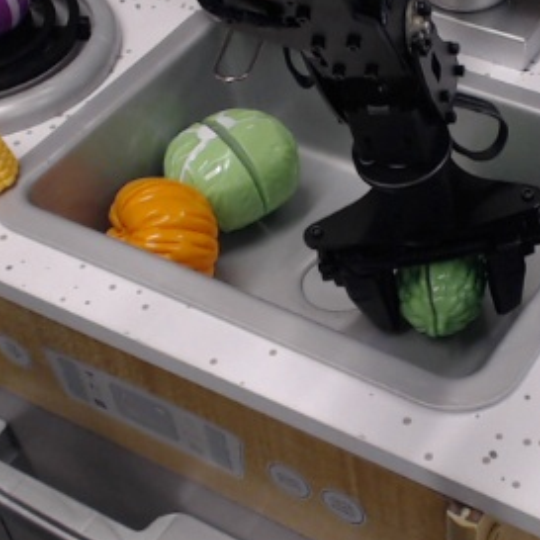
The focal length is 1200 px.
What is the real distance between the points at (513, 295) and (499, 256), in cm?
3.2
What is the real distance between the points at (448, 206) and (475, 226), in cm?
1.9
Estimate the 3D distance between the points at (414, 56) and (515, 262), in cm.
12.9
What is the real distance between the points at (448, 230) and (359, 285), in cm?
5.0
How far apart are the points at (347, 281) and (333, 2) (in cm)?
18.0
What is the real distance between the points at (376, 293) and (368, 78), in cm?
11.3
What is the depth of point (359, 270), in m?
0.516
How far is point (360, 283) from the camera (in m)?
0.520
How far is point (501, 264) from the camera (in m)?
0.516
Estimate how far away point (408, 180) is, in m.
0.462
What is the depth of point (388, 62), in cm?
40.7
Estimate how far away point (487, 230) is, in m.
0.522
